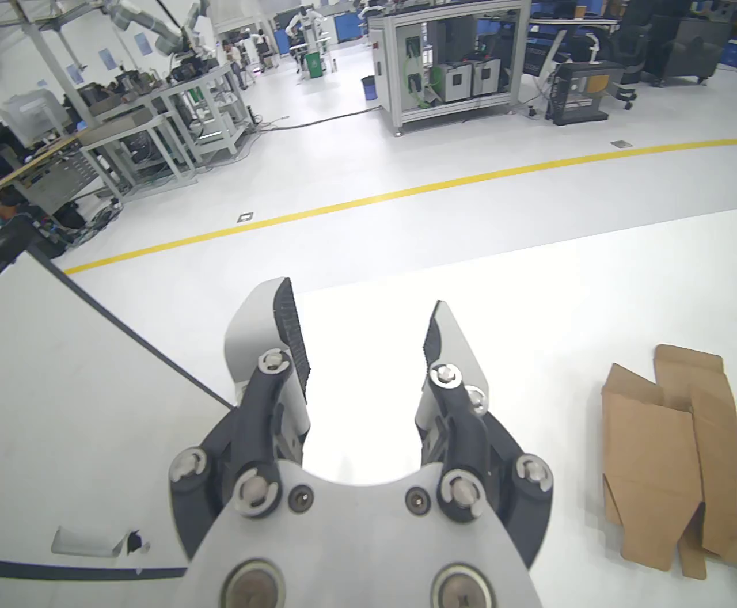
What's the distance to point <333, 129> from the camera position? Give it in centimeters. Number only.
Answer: 340.6
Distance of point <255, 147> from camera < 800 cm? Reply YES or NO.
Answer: YES
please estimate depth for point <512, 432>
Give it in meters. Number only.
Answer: 0.287
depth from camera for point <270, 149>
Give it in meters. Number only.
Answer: 3.336
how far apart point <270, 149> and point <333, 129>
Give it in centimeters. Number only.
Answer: 82.0
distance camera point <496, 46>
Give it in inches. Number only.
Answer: 91.8
